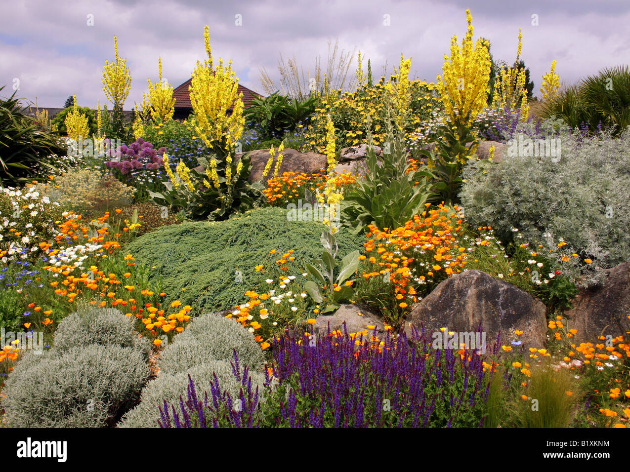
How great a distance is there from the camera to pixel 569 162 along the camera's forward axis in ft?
15.4

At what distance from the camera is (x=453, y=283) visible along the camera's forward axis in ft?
12.1

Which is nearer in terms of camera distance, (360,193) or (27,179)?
(360,193)

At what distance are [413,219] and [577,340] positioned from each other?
226cm

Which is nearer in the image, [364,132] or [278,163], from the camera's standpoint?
[278,163]

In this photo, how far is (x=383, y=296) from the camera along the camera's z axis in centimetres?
408

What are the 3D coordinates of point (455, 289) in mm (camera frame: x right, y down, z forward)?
(1243, 473, 3652)

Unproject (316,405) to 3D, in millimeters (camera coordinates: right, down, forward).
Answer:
(8, 883, 2148)

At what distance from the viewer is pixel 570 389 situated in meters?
2.53

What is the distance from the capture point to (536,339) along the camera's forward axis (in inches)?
137

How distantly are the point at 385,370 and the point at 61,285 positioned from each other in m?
4.06

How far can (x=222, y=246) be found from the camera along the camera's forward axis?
17.6 feet

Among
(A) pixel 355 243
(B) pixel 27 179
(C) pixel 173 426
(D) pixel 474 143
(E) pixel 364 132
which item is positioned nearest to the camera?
(C) pixel 173 426

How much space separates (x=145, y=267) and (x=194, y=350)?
2259 mm

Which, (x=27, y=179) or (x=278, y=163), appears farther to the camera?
(x=27, y=179)

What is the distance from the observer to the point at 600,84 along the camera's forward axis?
9661 mm

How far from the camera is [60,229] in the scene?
6273mm

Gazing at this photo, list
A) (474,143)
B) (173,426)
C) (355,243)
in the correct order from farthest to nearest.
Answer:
(474,143) → (355,243) → (173,426)

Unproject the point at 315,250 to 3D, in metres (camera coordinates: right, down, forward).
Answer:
(0.01, 0.16, 4.77)

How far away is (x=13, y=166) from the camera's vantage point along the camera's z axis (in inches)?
342

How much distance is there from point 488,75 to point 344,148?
493 cm

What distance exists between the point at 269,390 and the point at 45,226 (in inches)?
212

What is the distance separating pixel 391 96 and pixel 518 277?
4.07m
